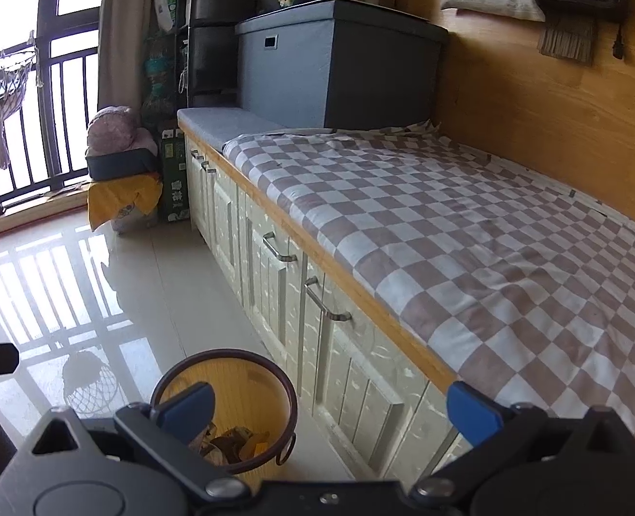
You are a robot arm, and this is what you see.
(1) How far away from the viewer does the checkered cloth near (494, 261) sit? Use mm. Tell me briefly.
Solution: The checkered cloth near (494, 261) sits 397mm from the camera.
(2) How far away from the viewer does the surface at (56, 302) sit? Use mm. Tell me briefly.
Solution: The surface at (56, 302) sits 1097mm from the camera.
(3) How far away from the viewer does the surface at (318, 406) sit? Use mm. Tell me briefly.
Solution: The surface at (318, 406) sits 681mm from the camera.
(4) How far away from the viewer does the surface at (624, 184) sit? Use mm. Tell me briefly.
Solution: The surface at (624, 184) sits 536mm from the camera.
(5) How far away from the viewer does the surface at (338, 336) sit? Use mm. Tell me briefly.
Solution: The surface at (338, 336) sits 537mm from the camera.
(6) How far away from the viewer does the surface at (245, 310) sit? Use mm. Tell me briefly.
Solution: The surface at (245, 310) sits 1017mm from the camera.
